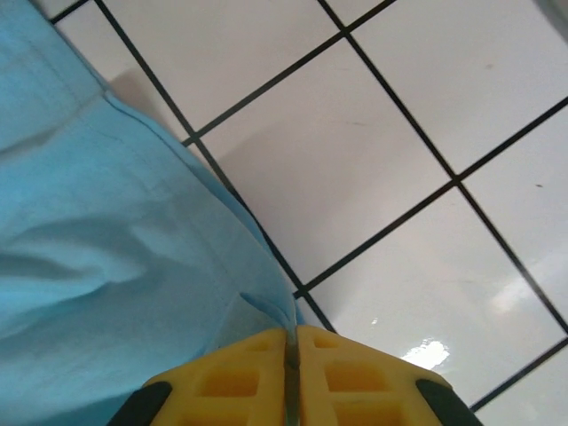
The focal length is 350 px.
Depth of the bare tiles at (x=399, y=177) from the viewer?
185 mm.
Could you check if the blue shirt at (x=107, y=267) is closer to the camera than 370 mm? True or false?
True.
So how far away from us is pixel (x=232, y=240) in this picture?
181 mm.
